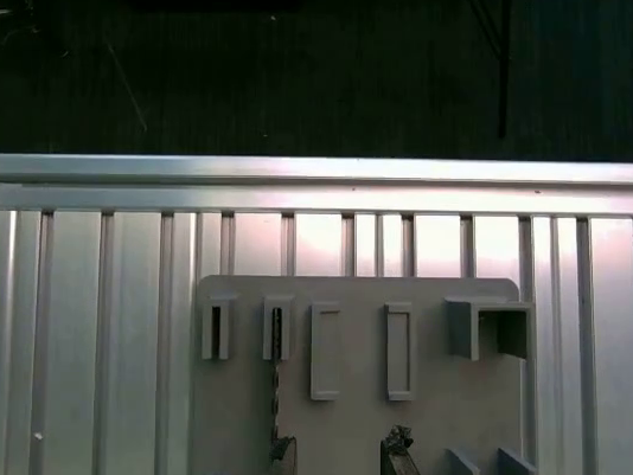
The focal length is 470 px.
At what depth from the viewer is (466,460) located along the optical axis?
27.2 centimetres

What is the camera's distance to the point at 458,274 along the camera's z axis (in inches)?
12.32

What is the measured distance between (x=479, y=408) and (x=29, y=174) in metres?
0.331

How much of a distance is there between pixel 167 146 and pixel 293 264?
0.970 metres

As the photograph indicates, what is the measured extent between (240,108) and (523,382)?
103.6 cm

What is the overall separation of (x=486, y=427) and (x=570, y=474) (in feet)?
0.218

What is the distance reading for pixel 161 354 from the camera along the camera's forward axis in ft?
0.975

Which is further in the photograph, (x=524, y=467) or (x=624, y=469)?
(x=624, y=469)

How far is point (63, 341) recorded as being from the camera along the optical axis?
0.967 ft

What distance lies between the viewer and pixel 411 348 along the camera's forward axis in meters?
0.287

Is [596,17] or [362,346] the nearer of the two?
[362,346]

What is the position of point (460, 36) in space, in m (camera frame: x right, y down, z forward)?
(0.373, -0.522, 1.240)

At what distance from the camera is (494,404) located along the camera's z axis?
298 mm

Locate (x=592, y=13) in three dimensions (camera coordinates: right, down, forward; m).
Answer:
(0.732, -0.595, 1.276)

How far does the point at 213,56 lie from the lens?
3.967ft

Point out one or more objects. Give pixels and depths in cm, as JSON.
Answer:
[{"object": "tray", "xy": [461, 415], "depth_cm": 29.7}]

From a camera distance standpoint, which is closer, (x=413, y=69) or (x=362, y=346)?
(x=362, y=346)

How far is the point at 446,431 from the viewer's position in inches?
11.61
